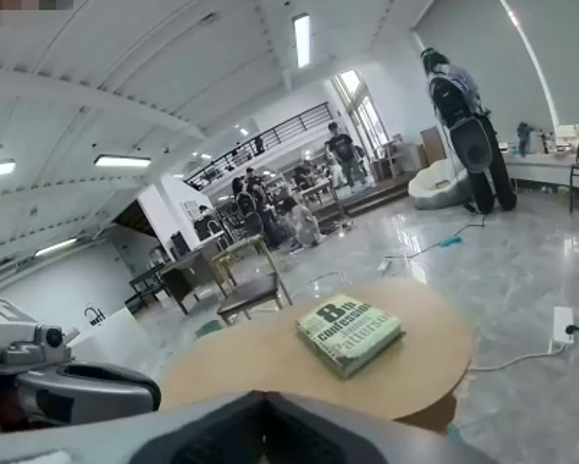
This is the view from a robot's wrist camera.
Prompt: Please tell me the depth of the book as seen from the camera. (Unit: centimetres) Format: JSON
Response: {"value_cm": 45}

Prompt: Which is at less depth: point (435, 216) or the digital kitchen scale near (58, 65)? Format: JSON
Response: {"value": null}

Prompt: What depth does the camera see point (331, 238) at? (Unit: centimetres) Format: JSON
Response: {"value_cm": 322}

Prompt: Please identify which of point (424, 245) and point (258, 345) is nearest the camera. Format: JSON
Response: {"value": "point (258, 345)"}

